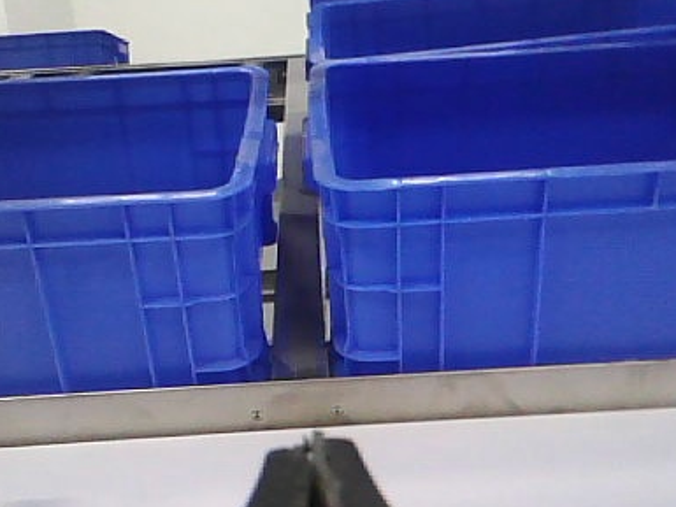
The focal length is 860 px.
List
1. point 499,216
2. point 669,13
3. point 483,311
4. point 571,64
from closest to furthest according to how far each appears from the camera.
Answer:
point 499,216, point 483,311, point 571,64, point 669,13

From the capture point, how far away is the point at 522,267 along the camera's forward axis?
56.9 cm

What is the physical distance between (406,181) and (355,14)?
0.622m

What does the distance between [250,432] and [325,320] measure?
11.1cm

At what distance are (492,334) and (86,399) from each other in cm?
28.6

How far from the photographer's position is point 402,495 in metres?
0.521

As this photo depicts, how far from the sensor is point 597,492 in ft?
1.683

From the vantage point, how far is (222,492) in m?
0.533

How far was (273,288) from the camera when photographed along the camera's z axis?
0.724 m

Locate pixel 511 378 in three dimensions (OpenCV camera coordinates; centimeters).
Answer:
(12.0, 8.6, 59.6)

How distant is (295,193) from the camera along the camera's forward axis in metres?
0.903

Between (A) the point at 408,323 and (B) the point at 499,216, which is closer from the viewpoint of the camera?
(B) the point at 499,216

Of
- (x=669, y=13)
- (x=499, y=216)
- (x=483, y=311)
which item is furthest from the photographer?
(x=669, y=13)

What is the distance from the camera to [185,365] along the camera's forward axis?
600mm

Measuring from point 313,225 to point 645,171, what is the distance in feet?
1.173

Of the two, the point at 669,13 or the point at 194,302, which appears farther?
the point at 669,13

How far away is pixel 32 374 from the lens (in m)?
0.601

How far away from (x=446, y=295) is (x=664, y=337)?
0.154m

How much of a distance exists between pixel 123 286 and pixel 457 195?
227mm

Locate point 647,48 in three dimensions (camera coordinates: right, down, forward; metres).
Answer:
(0.280, -0.186, 0.801)

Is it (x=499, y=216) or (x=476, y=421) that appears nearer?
(x=499, y=216)

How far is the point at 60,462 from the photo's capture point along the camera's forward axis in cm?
58.0

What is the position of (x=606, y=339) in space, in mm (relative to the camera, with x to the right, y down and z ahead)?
(184, 59, 598)
